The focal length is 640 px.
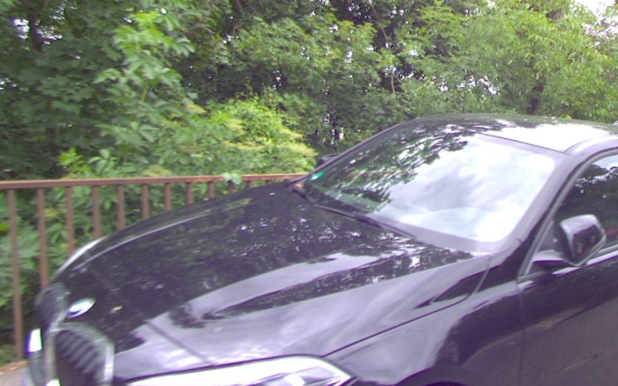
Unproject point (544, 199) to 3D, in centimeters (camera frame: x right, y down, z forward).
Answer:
(170, 5, 443)

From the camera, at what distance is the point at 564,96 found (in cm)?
929

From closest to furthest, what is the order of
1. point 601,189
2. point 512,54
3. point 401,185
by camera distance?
point 601,189 < point 401,185 < point 512,54

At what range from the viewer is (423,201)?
406 centimetres

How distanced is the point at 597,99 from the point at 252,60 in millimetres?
6816

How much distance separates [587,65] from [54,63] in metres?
8.26

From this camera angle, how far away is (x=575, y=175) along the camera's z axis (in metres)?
2.60

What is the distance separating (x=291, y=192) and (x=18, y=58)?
3.87 m

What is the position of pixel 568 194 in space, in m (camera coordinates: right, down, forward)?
(1.41, 0.01, 3.32)

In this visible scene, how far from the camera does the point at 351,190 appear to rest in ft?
11.3

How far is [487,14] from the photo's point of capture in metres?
9.24

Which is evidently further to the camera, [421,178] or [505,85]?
[505,85]

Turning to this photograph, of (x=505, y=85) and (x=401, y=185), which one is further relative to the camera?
(x=505, y=85)

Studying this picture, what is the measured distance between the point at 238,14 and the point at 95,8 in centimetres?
928

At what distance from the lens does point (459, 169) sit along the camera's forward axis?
4054 mm

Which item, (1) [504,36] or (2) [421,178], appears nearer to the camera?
(2) [421,178]

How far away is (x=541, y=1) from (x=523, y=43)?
1.50 meters

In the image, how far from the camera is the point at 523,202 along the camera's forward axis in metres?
4.45

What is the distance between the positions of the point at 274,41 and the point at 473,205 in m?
8.00

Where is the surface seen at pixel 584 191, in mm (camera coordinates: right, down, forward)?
(1467, 0, 3247)

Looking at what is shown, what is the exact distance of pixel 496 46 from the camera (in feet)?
34.0

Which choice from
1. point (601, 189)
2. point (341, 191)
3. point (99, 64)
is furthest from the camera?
point (99, 64)

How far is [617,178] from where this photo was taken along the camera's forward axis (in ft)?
9.93
